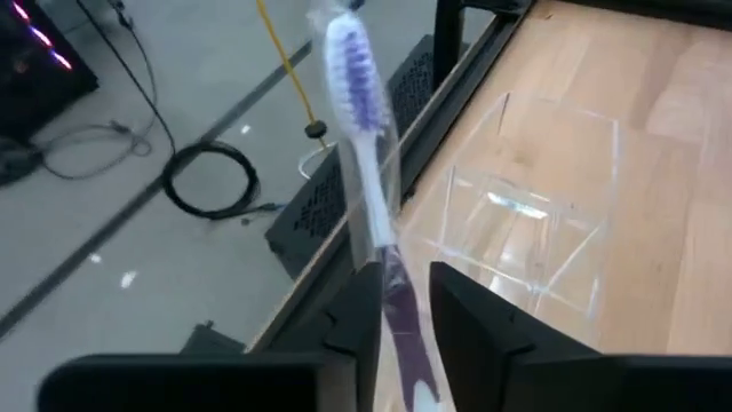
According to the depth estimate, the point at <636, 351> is 7.1 in from the camera.
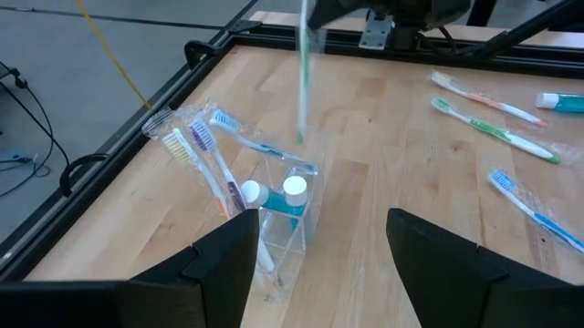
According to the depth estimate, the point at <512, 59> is 20.6 in from the camera.
